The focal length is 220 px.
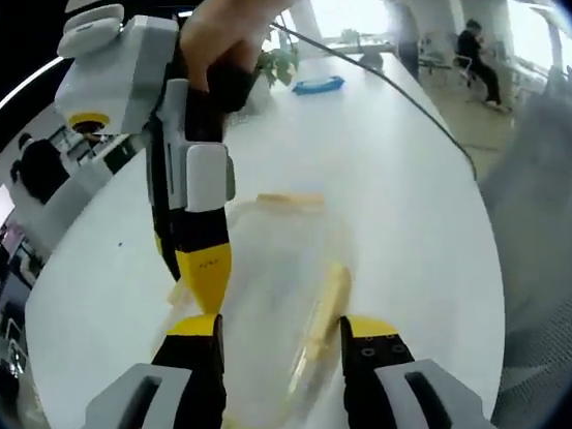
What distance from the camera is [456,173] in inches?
9.58

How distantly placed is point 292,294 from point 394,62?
1.301 metres

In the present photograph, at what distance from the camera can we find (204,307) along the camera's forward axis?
11.0cm

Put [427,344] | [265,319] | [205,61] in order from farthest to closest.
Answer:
[265,319] > [427,344] > [205,61]

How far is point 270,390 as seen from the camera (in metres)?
0.138

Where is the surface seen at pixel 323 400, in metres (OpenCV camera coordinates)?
(0.030, 0.145, 0.123)

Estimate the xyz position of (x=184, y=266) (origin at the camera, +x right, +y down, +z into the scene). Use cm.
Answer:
(-5.3, 2.7, 10.5)

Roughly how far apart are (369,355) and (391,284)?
0.426 ft

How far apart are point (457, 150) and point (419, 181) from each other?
129mm

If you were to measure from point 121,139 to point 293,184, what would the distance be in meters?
3.249

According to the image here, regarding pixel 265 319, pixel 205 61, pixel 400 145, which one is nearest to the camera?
pixel 205 61

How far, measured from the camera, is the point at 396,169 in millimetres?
284

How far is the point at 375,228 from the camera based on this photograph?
0.742 feet

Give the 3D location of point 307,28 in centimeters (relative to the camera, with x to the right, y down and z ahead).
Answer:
(50.2, -401.9, 345.7)

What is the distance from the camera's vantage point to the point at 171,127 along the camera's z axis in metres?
0.089

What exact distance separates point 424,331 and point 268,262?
0.173 m

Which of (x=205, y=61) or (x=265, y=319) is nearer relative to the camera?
(x=205, y=61)

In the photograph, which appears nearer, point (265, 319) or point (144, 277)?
point (265, 319)

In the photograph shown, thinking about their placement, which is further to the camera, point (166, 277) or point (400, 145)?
point (400, 145)

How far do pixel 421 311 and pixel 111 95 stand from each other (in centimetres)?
25.3

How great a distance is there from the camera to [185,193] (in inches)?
3.73

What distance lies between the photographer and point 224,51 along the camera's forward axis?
0.095 metres

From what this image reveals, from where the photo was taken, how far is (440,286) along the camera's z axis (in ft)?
0.518
